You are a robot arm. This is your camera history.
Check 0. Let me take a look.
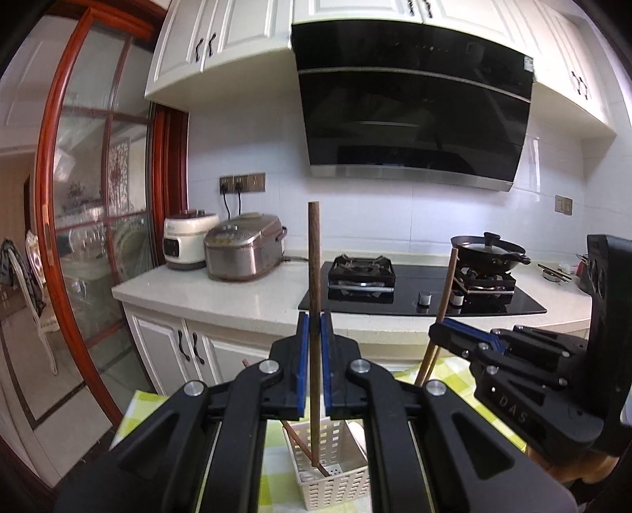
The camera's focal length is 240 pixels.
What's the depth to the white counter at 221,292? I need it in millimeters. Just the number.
745
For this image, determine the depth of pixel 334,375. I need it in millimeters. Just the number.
75
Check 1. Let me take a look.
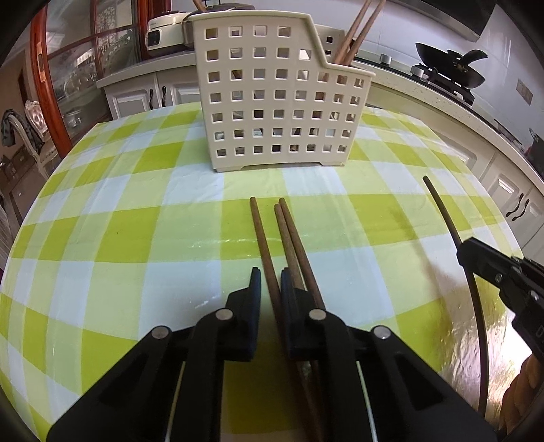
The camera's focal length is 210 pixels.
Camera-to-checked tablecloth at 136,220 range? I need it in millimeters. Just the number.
158
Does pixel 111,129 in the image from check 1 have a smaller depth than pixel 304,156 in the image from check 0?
Yes
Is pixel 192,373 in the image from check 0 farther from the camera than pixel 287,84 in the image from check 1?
Yes
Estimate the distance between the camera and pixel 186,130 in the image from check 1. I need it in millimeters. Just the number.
260
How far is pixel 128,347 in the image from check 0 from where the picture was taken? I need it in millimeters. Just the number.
936
